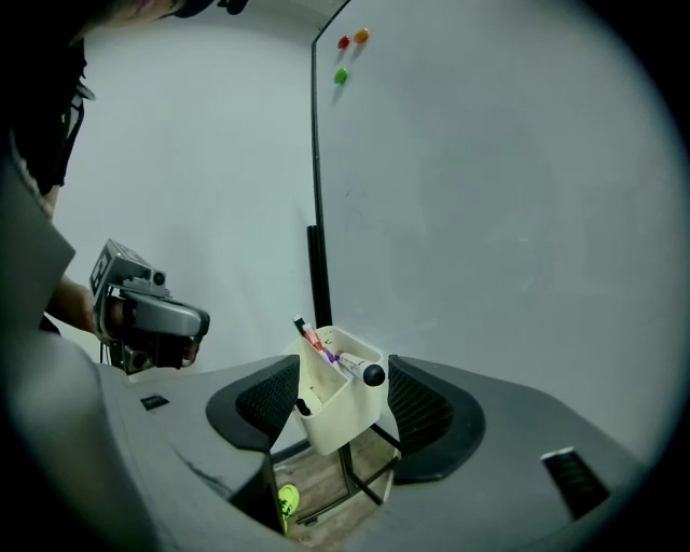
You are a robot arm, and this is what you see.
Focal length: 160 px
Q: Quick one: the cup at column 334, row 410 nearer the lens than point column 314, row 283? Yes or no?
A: Yes
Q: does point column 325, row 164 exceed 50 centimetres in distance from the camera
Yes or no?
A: No
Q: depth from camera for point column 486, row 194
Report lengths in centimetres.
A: 8 centimetres
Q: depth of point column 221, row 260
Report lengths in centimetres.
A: 51 centimetres
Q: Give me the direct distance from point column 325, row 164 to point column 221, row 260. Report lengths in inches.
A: 21 inches
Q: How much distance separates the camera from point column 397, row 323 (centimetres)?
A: 15 centimetres
